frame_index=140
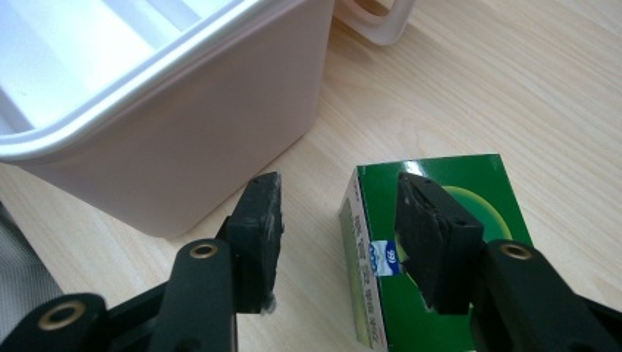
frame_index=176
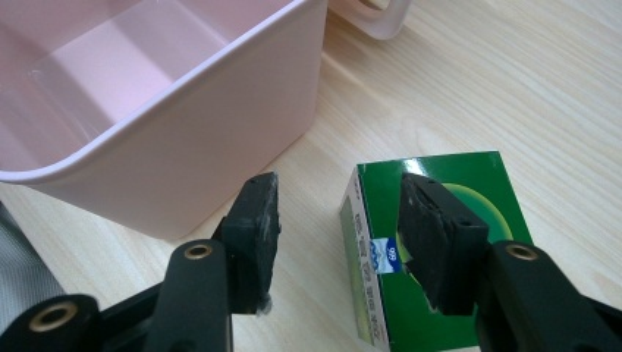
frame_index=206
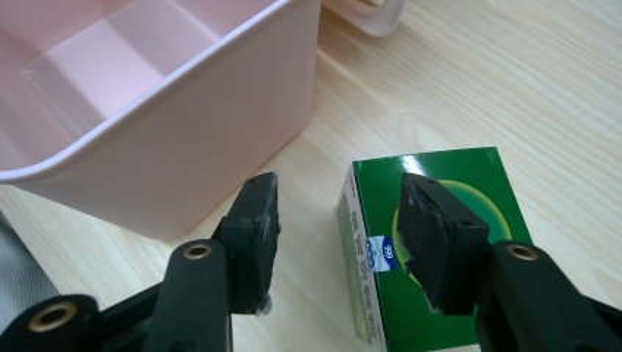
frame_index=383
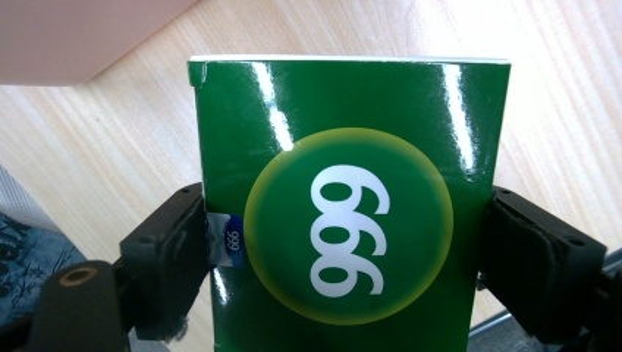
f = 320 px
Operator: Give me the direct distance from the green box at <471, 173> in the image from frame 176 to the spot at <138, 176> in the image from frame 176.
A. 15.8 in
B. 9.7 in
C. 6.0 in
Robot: C.
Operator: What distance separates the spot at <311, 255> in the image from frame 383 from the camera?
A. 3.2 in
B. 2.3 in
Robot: A.
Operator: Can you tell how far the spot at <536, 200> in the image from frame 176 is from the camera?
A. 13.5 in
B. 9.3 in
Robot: B.
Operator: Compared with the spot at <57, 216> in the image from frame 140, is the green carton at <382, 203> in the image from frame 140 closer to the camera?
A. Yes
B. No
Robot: A.
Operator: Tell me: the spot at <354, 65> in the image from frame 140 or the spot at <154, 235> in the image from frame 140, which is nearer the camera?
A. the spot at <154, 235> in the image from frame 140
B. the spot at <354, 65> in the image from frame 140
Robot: A.
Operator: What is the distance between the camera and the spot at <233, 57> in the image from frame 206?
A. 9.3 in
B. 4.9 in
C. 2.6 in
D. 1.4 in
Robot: B.
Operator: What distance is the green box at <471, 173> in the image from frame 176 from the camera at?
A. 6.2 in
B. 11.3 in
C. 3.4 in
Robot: A.
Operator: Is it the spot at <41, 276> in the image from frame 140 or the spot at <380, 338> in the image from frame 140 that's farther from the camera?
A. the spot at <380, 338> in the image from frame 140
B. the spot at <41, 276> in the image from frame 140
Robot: B.
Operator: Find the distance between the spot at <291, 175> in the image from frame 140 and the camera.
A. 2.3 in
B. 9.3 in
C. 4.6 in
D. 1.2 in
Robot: B.
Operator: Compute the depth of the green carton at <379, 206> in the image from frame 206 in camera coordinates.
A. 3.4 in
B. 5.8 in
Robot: B.
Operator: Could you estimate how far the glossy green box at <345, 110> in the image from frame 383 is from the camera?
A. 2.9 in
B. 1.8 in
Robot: A.
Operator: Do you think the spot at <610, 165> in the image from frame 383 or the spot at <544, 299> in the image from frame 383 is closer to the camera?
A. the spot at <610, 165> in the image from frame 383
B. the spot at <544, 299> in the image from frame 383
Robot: B.
